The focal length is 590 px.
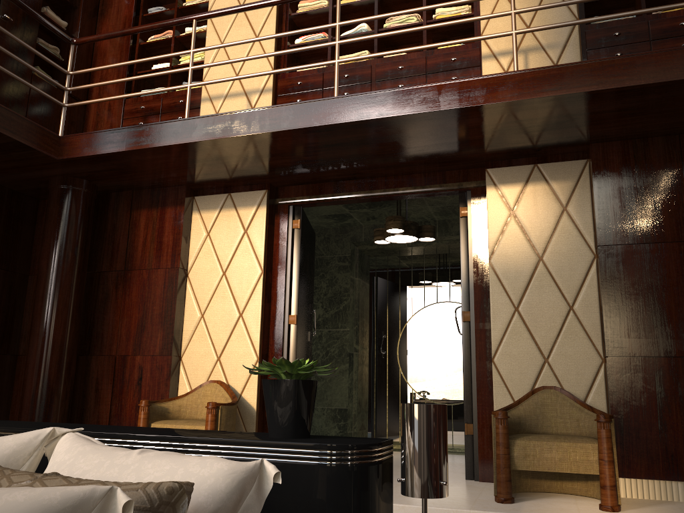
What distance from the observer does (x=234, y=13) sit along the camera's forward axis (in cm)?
370

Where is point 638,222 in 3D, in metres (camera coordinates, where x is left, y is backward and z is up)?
(-1.63, -3.25, 0.19)

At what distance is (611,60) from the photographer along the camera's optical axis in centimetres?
284

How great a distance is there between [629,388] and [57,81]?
188 inches

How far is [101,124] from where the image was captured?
4.86 metres

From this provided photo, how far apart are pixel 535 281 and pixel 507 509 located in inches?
52.5

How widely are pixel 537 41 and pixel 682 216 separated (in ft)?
4.65

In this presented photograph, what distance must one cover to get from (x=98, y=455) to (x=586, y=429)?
2494mm

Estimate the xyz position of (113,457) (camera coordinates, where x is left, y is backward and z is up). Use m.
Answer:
(0.49, -1.26, -0.43)

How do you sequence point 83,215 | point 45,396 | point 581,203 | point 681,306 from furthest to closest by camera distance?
1. point 83,215
2. point 45,396
3. point 581,203
4. point 681,306

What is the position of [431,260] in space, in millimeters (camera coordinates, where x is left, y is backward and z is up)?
(-850, -5647, -35)

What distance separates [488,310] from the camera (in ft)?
11.9

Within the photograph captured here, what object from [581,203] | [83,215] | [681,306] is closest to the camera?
[681,306]

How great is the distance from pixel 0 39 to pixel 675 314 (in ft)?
15.4

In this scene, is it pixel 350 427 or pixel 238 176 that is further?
pixel 350 427

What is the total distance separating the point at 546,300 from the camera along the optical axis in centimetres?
340

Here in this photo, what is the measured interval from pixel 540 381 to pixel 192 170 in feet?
8.42

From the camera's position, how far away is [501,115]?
3.10 metres

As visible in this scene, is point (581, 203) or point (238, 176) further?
point (238, 176)

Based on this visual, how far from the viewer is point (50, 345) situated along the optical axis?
3922 mm

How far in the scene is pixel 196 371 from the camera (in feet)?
13.2

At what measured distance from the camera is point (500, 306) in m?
3.48

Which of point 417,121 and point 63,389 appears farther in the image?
point 63,389
